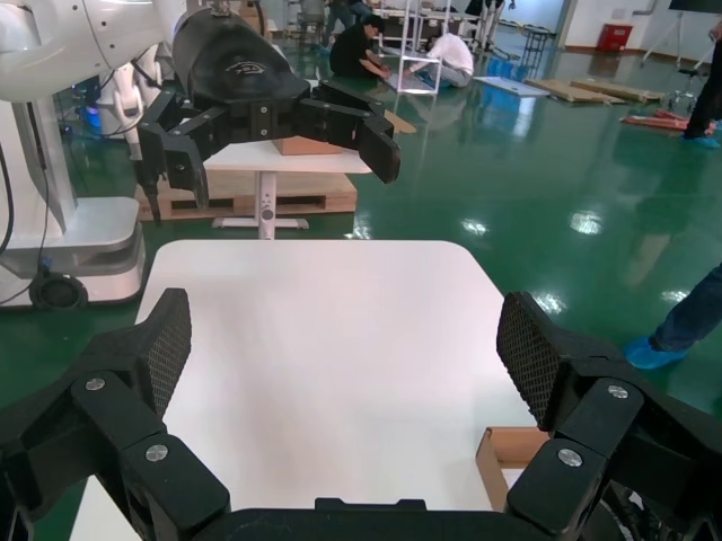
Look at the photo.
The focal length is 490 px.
**Question:** Locate any box and estimate the distance from the camera (centimetres).
**Answer:** (513, 445), 54 centimetres

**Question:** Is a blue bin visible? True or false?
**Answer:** false

